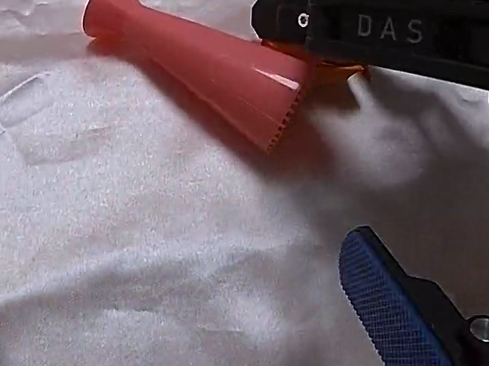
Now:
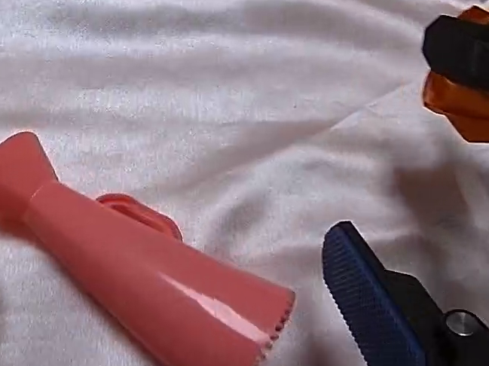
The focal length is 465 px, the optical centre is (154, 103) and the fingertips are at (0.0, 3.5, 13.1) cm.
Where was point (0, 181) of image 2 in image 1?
[108, 1]
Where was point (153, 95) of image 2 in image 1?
out of view
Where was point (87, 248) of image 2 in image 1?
[174, 40]
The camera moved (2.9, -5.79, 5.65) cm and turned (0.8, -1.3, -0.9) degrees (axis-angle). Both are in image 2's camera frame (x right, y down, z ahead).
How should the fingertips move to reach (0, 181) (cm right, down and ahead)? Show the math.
Same point in image 1: (108, 1)
Lens distortion: small
Corrected for the turn = (108, 1) rotated by (-0.8, 1.3, 0.9) degrees = (120, 7)
Shift in y = 7 - 181 = -174 px
Pixels from centre = 7 - 103 = -96 px
Depth = (focal length × move down - pixels from centre × move ahead) / shift = (465 × (-5.79) - (-96) × 5.65) / (-174) = (-2692.35 - (-542.4)) / (-174) = -2149.95 / (-174) = 12.4 cm
Right of the camera ≈ -4.3 cm
Down from the camera ≈ 2.2 cm
Offset = (right, down, depth) - fingertips = (-4.3, 2.2, 12.4) - (0.0, 3.5, 13.1) = (-4.3, -1.3, -0.7) cm
Between the fingers? maybe
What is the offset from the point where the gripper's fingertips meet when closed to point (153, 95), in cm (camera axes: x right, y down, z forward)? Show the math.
Same point in image 1: out of view, so can't triangulate
Depth by eye ≈ 16.8 cm
Right of the camera = (x - centre x) × depth / focal length = (153 - 154) × 16.8 / 465 = 0.0 cm
Down from the camera = (y - centre y) × depth / focal length = (95 - 103) × 16.8 / 465 = -0.3 cm
Offset = (right, down, depth) - fingertips = (0.0, -0.3, 16.8) - (0.0, 3.5, 13.1) = (0.0, -3.8, 3.7) cm
Between the fingers? no
